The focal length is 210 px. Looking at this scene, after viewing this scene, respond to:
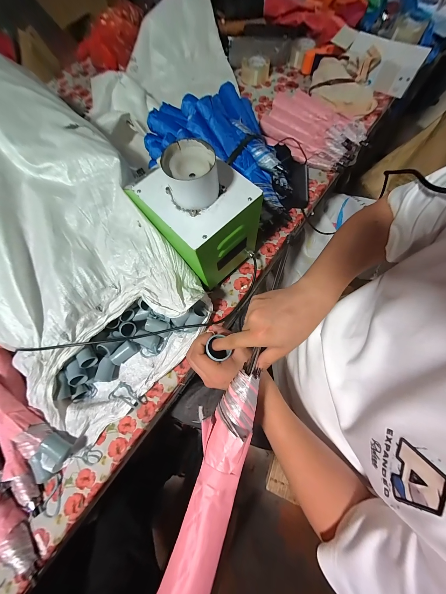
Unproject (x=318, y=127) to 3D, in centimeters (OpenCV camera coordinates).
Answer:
(31.5, -55.8, 68.0)

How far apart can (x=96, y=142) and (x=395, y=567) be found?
0.819 m

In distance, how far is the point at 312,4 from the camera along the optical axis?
0.764 meters

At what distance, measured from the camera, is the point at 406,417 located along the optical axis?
0.197m

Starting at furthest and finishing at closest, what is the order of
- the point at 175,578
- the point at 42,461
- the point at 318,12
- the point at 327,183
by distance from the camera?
the point at 318,12 → the point at 327,183 → the point at 42,461 → the point at 175,578

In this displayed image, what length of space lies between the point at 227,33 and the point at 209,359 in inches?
49.47

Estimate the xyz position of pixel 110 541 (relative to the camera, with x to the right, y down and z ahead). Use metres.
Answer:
(-0.287, 0.623, 0.526)

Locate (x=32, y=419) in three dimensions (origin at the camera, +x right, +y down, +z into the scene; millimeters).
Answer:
(-411, 264, 445)

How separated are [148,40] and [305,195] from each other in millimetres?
824

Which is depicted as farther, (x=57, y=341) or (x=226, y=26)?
(x=226, y=26)

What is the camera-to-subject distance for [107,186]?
50.1 cm

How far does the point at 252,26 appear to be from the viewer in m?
0.793

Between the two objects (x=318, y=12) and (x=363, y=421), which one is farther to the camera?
(x=318, y=12)

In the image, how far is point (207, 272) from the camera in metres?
0.554

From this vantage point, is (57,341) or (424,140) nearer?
(57,341)

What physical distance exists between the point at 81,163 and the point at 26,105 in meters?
0.158

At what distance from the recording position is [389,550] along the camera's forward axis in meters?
0.188

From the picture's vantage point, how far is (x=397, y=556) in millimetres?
181

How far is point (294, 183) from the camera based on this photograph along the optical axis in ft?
2.015

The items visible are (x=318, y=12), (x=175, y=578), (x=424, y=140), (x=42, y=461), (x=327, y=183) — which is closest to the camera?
(x=175, y=578)

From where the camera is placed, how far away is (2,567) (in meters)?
0.414

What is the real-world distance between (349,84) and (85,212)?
91.1cm

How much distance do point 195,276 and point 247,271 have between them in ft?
0.510
